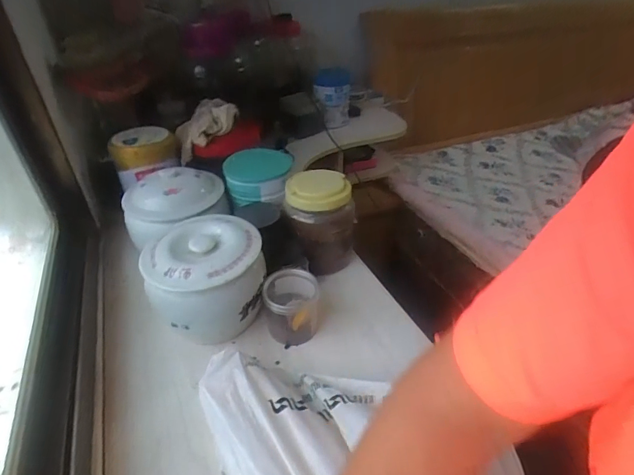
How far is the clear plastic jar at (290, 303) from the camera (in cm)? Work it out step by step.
Endpoints: (290, 267), (290, 346)
True size ≈ 12.5 cm
Size in pixels = 346 − 267 = 79 px
Focal length ≈ 390 px
Distance from the camera = focal length × true size / size in pixels = 390 × 12.5 / 79 = 61.7 cm
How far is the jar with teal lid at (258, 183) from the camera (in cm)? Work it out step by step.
Endpoints: (258, 147), (258, 228)
True size ≈ 15.8 cm
Size in pixels = 228 − 147 = 81 px
Distance from the camera = focal length × true size / size in pixels = 390 × 15.8 / 81 = 76.1 cm
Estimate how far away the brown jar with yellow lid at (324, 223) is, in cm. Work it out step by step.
Endpoints: (312, 169), (328, 275)
True size ≈ 20.0 cm
Size in pixels = √((328 − 312)² + (275 − 169)²) = 107 px
Distance from the camera = focal length × true size / size in pixels = 390 × 20.0 / 107 = 72.9 cm
